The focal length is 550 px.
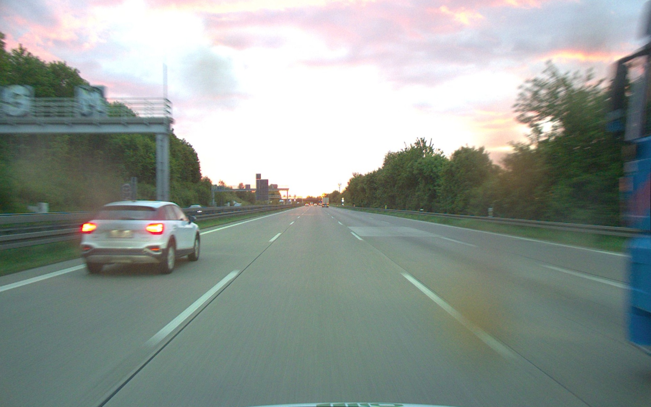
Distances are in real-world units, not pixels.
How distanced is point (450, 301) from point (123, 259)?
5248 millimetres

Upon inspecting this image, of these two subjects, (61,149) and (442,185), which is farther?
(61,149)

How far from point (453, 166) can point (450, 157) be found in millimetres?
4738

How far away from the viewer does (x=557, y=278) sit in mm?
11311

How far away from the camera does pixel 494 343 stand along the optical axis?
19.7ft

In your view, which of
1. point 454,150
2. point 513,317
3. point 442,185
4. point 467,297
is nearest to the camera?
point 513,317

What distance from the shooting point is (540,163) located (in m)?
35.7

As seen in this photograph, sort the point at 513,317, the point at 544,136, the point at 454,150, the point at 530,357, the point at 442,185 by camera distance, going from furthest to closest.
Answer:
the point at 442,185 → the point at 454,150 → the point at 544,136 → the point at 513,317 → the point at 530,357

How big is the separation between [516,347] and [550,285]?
498cm

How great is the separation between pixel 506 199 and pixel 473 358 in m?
38.1

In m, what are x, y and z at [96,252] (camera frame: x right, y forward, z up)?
(-3.67, 8.57, -0.79)

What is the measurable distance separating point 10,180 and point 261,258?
52.6m

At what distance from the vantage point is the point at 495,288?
9927mm

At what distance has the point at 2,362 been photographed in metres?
5.15

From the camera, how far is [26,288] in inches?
353

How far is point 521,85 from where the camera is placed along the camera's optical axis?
3077cm

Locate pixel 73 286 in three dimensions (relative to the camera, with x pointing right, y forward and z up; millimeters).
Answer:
(-4558, 9713, -1452)

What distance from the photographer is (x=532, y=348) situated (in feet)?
19.0

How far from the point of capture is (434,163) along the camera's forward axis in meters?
69.4

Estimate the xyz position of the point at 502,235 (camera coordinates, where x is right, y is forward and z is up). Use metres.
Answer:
(8.13, 25.92, -1.60)

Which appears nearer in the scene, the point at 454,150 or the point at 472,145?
the point at 472,145

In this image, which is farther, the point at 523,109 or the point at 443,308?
the point at 523,109

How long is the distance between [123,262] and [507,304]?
607cm
